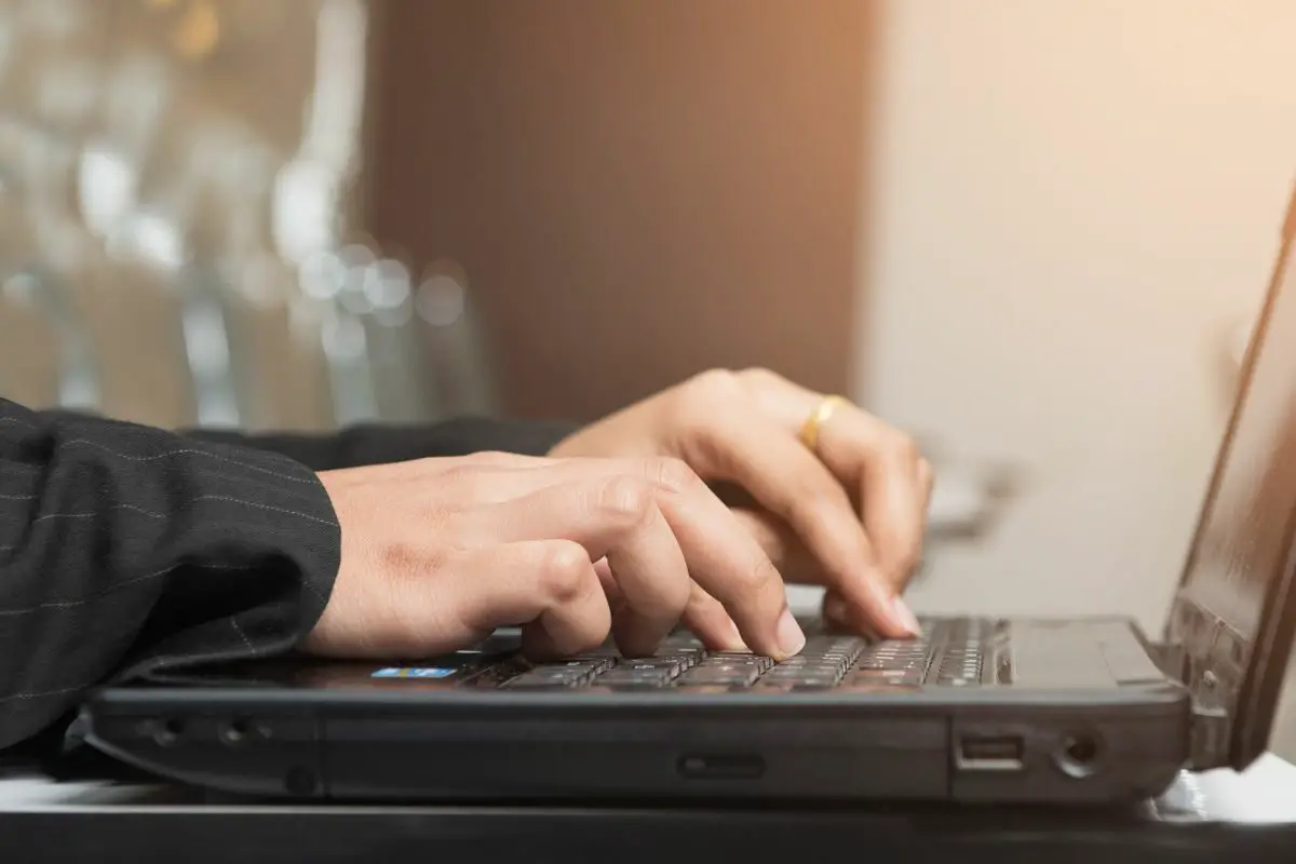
> Give me the depth of the laptop keyboard.
approximately 46.6 centimeters
> Along the viewing direction, how far away is the surface at (596, 502)?
approximately 50.2 centimeters
> How much distance separates the camera from the surface at (706, 582)?
approximately 52.5 centimeters
> Depth to the surface at (725, 630), please.
approximately 54.4 centimeters
> Distance of the surface at (596, 502) relative to the laptop keyboard seen at (796, 673)?
approximately 6.7 centimeters
